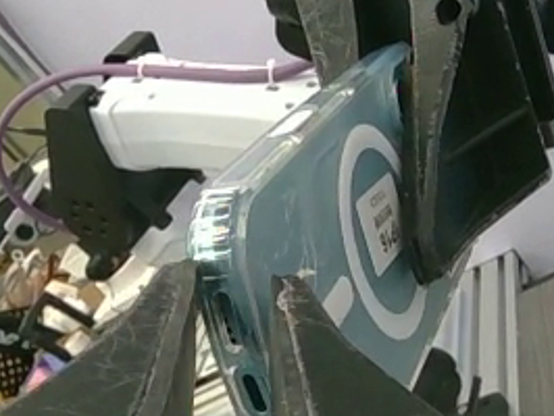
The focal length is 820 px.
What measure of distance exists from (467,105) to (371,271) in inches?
3.28

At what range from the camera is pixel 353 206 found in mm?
193

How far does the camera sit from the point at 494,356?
762 mm

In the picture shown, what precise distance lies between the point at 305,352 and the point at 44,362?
3481 millimetres

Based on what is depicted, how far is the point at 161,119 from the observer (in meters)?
0.47

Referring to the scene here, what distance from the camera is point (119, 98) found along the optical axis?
479mm

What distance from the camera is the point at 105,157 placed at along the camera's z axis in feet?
1.65

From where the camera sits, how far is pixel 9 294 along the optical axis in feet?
12.46

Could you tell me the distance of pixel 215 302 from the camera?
0.470 ft

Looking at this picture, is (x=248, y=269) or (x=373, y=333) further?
(x=373, y=333)

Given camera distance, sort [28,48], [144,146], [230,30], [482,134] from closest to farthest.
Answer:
1. [482,134]
2. [144,146]
3. [230,30]
4. [28,48]

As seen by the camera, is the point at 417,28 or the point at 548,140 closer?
the point at 417,28

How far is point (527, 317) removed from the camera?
0.78 meters

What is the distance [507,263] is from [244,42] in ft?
1.18

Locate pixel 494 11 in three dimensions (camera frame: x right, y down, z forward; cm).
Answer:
(6.8, -6.1, 25.5)

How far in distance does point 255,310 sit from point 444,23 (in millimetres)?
137

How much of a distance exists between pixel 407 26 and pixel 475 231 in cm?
7.5

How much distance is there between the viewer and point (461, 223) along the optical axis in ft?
0.76

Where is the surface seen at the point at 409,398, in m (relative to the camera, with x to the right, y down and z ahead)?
(0.014, 0.020, 0.087)

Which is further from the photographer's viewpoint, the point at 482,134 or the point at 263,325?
the point at 482,134

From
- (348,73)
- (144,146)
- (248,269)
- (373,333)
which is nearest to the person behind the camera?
(248,269)

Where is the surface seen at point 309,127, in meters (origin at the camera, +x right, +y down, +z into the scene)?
(0.007, -0.018, 0.184)
